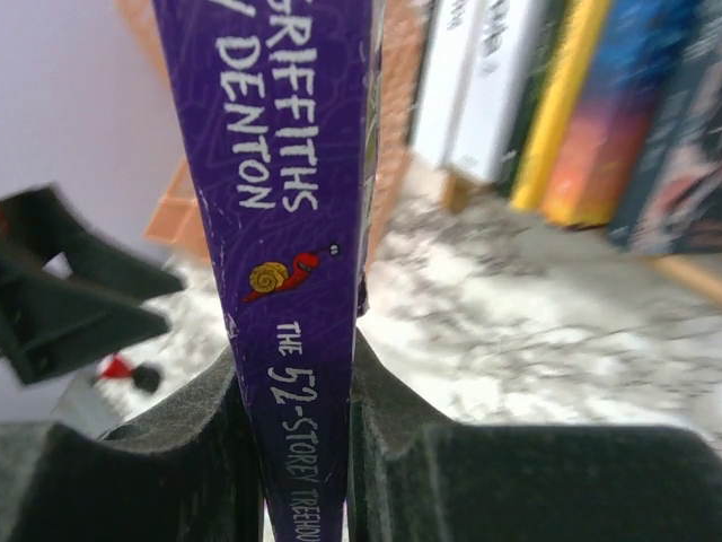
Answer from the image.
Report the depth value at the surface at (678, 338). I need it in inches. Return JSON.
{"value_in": 14.8}

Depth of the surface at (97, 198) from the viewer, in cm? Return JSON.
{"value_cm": 70.9}

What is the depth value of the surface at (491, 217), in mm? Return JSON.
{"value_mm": 504}

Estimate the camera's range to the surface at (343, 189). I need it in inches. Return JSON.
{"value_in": 2.5}

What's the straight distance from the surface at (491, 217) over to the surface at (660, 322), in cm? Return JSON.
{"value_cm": 17.8}

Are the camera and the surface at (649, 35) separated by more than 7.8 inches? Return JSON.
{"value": true}

